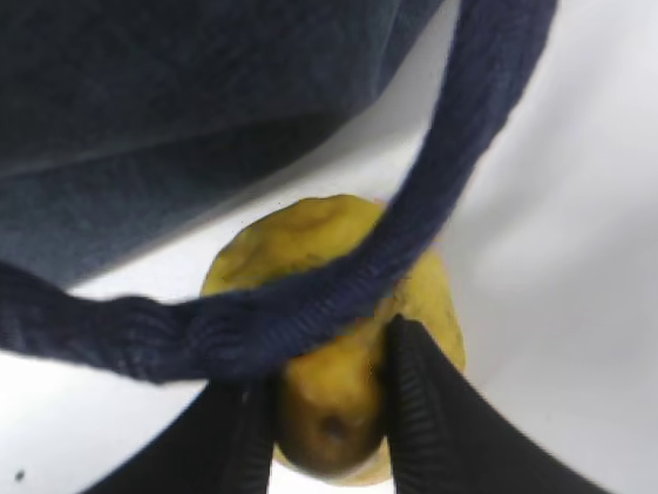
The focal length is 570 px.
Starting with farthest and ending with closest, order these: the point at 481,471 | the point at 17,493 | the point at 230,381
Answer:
1. the point at 17,493
2. the point at 230,381
3. the point at 481,471

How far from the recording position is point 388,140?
7.46 inches

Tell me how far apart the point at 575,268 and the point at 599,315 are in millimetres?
15

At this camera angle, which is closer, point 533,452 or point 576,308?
point 533,452

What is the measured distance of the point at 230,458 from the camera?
7.3 centimetres

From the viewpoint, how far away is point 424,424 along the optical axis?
0.08 metres

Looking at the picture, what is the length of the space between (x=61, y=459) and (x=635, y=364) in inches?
7.13

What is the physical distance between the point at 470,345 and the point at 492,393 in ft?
0.05

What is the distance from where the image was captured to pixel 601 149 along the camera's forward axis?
0.579 feet

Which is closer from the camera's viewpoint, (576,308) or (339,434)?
(339,434)

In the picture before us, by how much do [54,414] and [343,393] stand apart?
0.14 metres

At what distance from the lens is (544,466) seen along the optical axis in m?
0.07

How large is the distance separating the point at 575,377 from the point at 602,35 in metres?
0.11

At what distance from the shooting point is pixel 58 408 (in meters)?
0.20

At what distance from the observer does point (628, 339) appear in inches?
6.55

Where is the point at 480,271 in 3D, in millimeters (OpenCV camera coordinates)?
(47, 8, 177)

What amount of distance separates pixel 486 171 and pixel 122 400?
0.14 m

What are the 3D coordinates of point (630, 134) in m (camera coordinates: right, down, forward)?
(0.092, -0.035, 0.175)

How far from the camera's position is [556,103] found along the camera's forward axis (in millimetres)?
181

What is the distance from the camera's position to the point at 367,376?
99 millimetres

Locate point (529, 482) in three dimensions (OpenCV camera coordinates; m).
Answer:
(0.023, 0.027, 0.066)

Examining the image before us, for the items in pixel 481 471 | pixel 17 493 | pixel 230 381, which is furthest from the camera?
pixel 17 493

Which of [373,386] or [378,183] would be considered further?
[378,183]
